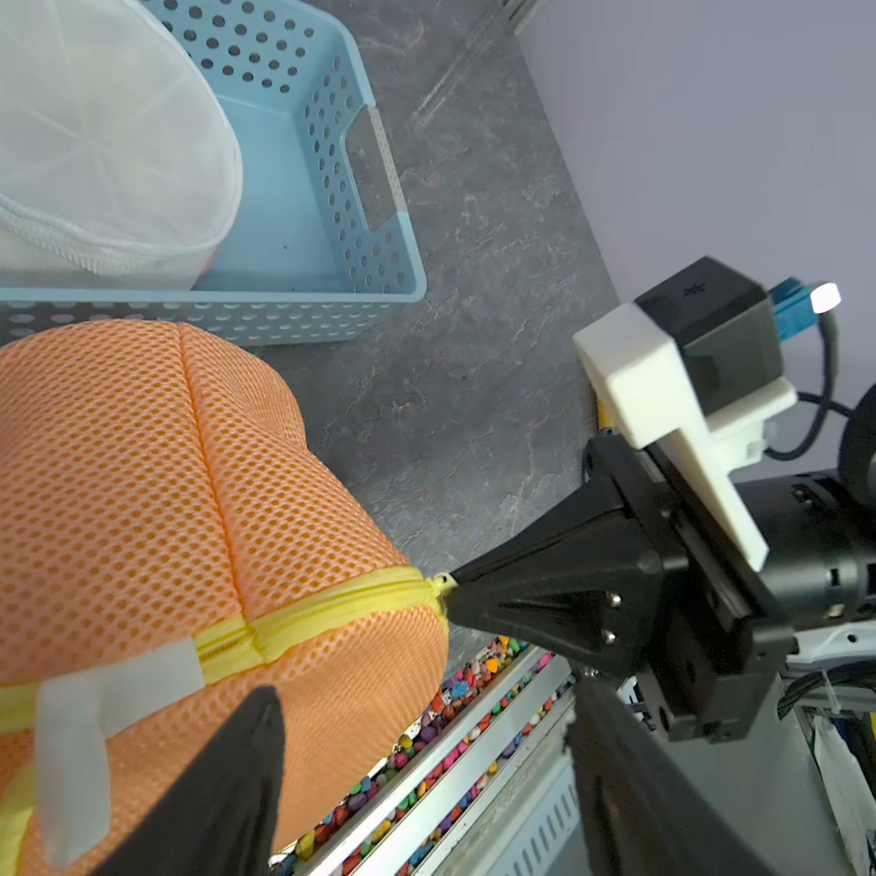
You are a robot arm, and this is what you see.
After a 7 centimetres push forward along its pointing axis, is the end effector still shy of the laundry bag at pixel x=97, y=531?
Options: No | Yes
No
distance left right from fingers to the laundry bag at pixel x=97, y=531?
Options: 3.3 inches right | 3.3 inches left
3.3 inches left
